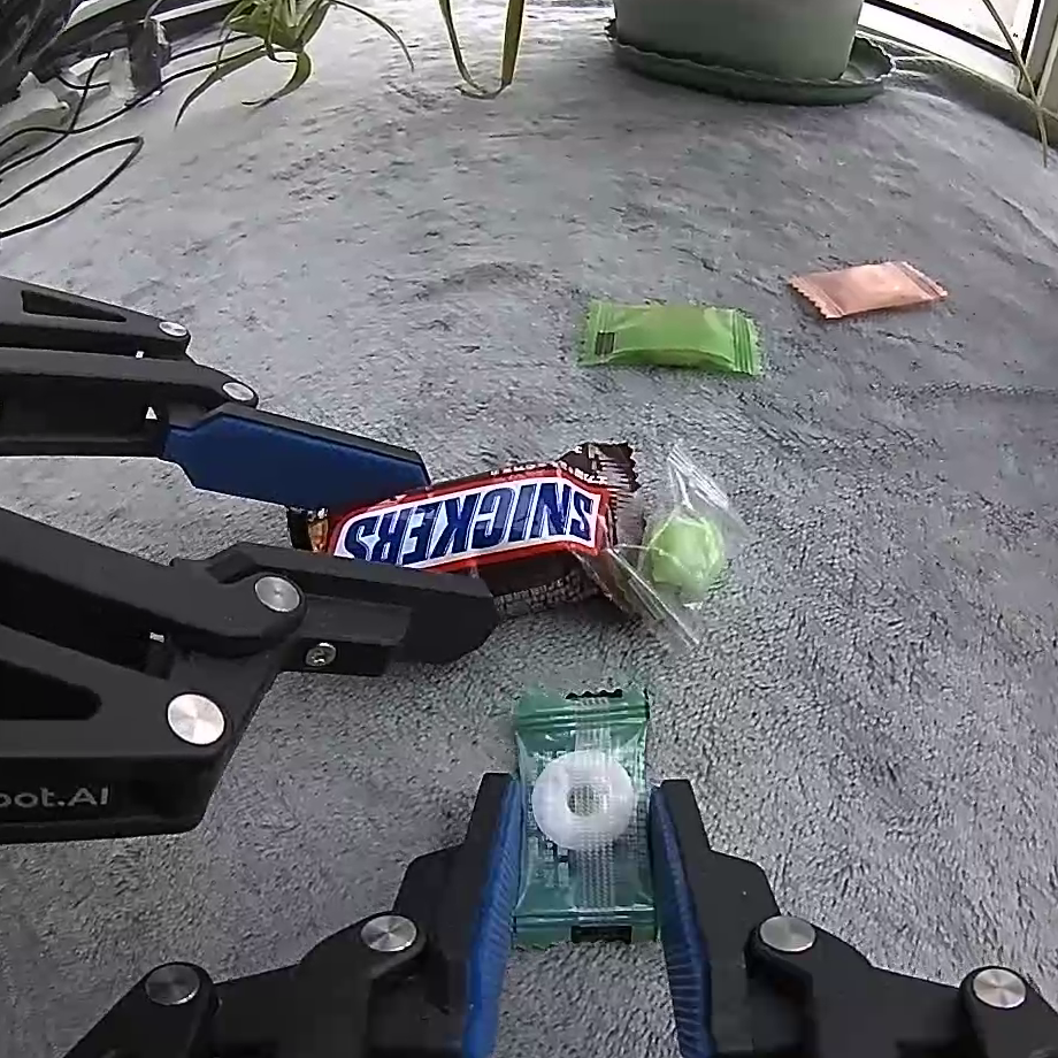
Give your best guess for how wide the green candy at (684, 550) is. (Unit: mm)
About 17 millimetres, judging by the image.

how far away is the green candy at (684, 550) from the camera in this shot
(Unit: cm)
The camera is 13.8 centimetres from the green candy at (684, 550).

